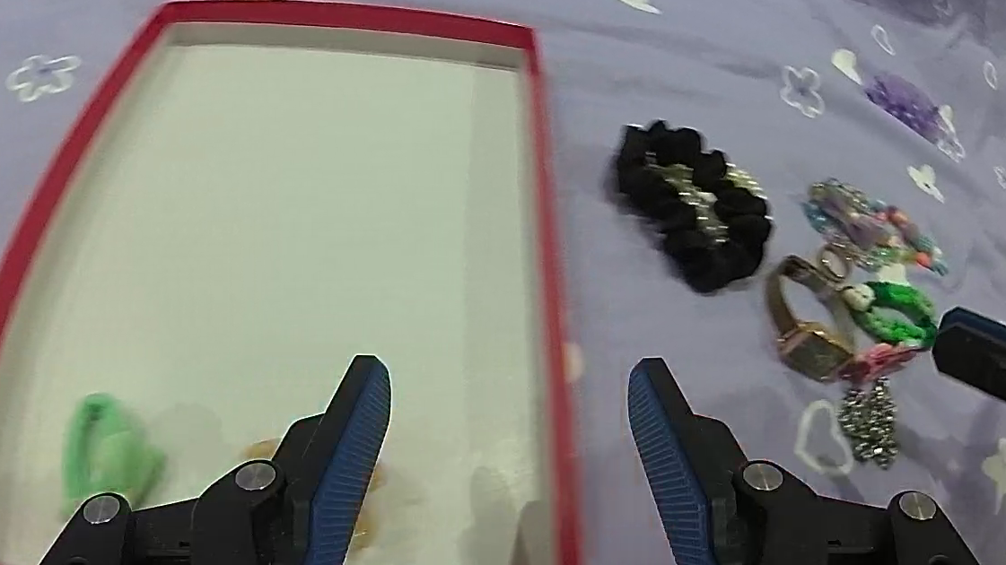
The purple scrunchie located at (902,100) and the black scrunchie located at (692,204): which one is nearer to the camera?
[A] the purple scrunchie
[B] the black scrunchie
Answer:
B
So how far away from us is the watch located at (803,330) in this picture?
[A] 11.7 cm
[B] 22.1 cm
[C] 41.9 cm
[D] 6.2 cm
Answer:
B
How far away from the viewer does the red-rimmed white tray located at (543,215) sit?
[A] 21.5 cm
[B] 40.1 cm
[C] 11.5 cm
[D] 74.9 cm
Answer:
A
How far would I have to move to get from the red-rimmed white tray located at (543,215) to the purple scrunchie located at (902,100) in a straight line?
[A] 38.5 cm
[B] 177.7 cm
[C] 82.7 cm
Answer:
A
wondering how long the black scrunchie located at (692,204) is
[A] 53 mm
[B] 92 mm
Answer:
B
